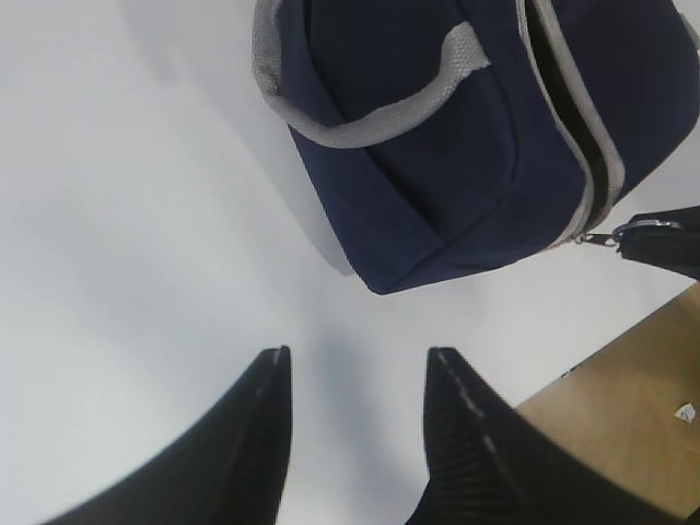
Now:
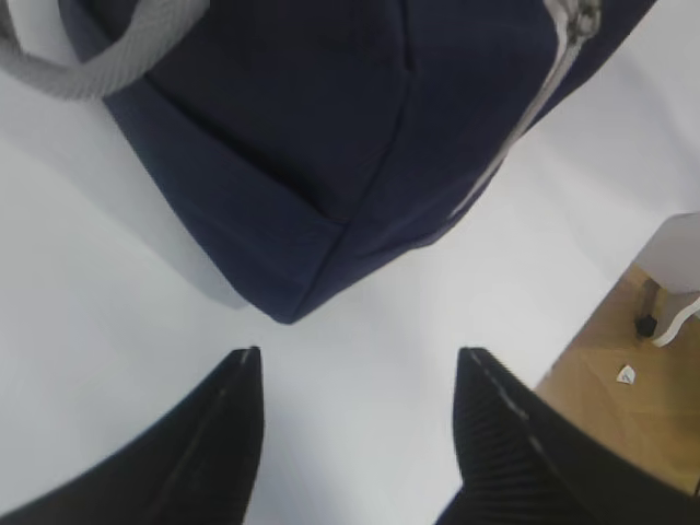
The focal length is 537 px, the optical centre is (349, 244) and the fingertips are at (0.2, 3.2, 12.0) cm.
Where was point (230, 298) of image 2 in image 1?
[342, 266]
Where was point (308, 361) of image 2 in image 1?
[385, 322]
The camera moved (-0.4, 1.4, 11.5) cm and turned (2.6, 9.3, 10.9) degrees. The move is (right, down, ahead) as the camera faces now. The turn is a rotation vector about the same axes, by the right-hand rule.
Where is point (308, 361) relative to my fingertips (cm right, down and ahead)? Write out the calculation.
Same point in image 1: (385, 322)
Lens distortion: small
Without the rotation = (385, 322) rotated by (-2.6, -9.3, -10.9) degrees = (315, 347)
Shift in y = 347 − 361 = -14 px
Pixels from centre = 347 − 244 = 103 px
Depth = (focal length × move down − pixels from centre × move ahead) / shift = (537 × 1.4 − 103 × 11.5) / (-14) = (751.8 − 1184.5) / (-14) = -432.7 / (-14) = 30.9 cm
Right of the camera = (x − centre x) × depth / focal length = (308 − 349) × 30.9 / 537 = -2.4 cm
Down from the camera = (y − centre y) × depth / focal length = (361 − 244) × 30.9 / 537 = 6.7 cm
From the fingertips = (right, down, depth) − fingertips = (-2.4, 6.7, 30.9) − (0.2, 3.2, 12.0) = (-2.6, 3.5, 18.9) cm
If I closed now, would that point be between the fingertips? no
